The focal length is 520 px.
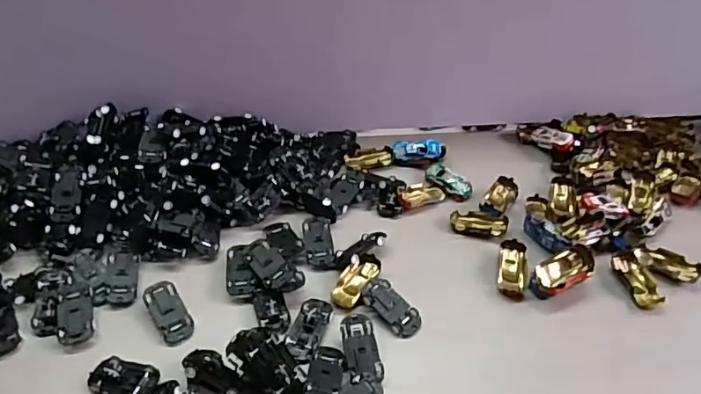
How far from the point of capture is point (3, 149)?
642 millimetres

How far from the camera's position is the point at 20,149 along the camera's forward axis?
2.110 feet

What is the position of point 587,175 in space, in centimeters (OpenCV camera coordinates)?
(29.0, -2.6, 63.4)

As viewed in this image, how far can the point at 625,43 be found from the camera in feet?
3.888

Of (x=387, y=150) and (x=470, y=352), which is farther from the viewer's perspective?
(x=387, y=150)

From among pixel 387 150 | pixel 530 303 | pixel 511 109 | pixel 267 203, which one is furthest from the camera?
pixel 511 109

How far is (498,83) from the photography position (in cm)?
139.1

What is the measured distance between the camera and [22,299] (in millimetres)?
493

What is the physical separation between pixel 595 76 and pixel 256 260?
3.416 ft

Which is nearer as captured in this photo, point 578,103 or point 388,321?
point 388,321

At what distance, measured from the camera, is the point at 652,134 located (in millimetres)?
698

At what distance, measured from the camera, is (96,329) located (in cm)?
48.3

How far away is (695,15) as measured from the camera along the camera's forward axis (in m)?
1.076

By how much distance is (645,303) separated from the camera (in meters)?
0.517

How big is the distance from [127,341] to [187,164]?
0.656 feet

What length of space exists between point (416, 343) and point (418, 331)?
11mm

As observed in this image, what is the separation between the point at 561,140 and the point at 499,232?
18.3 centimetres

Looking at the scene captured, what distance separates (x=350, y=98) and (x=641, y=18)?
717mm

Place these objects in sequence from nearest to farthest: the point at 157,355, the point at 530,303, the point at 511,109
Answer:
the point at 157,355
the point at 530,303
the point at 511,109

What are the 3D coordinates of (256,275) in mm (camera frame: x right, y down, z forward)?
(-93, 78, 514)

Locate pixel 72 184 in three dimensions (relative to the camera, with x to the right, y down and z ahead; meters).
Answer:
(-0.298, -0.014, 0.555)

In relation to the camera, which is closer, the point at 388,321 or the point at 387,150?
the point at 388,321

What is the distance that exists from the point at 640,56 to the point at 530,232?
0.819 meters
